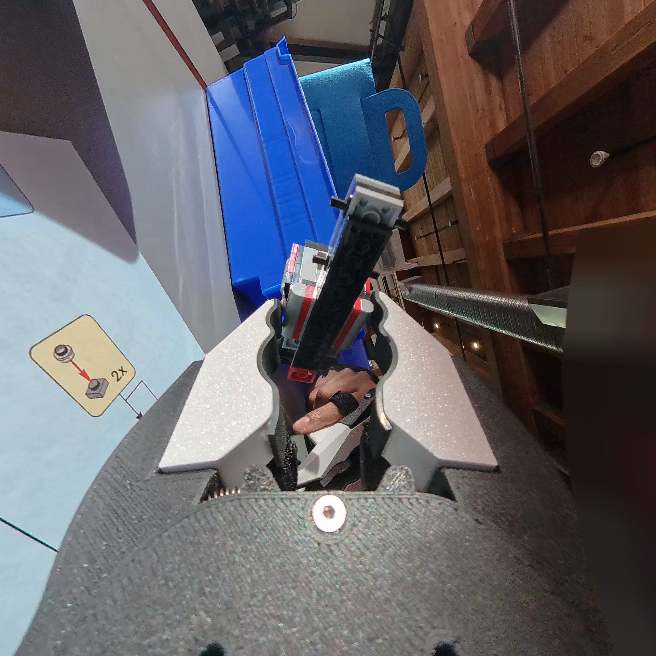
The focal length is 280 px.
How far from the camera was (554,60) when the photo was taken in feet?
8.424

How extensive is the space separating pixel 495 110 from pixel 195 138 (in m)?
4.521

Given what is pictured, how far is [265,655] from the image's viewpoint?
0.037 m

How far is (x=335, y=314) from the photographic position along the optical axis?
0.123 m

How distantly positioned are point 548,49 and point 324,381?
160.94 inches

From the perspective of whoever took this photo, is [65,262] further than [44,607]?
Yes

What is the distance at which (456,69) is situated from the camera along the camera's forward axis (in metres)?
3.272

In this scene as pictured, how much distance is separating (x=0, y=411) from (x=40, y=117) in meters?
0.100

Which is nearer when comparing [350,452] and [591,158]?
[350,452]

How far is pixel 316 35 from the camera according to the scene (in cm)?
446.8

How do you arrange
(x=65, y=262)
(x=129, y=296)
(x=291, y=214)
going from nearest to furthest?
(x=65, y=262) → (x=129, y=296) → (x=291, y=214)

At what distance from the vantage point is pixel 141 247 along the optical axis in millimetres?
128

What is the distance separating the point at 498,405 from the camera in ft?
0.250

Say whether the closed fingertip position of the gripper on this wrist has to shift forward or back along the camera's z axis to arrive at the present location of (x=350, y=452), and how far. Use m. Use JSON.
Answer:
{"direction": "forward", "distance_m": 0.104}

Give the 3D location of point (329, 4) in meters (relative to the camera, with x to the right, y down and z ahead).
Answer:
(0.022, -4.736, 4.026)

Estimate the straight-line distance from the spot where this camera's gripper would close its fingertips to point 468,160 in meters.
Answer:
4.305

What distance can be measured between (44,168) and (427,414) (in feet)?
0.470

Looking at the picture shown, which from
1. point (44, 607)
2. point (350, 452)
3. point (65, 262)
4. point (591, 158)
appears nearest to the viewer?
point (44, 607)

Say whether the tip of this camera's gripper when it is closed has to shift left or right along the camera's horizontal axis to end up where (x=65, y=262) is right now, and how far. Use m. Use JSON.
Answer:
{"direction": "left", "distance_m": 0.085}

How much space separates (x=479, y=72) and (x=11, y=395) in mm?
4808

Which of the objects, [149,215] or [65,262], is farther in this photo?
[149,215]

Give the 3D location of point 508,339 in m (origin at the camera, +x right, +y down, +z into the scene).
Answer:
(2.538, 0.156, 3.868)

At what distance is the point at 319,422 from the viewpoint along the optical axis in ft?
0.798

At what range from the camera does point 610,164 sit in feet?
7.779

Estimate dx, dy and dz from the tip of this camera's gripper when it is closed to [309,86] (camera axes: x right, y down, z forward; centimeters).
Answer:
(-3.7, -44.7, 37.6)

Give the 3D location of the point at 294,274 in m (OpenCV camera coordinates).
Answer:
(-0.016, -0.026, 0.134)

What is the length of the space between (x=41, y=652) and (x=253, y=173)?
0.287m
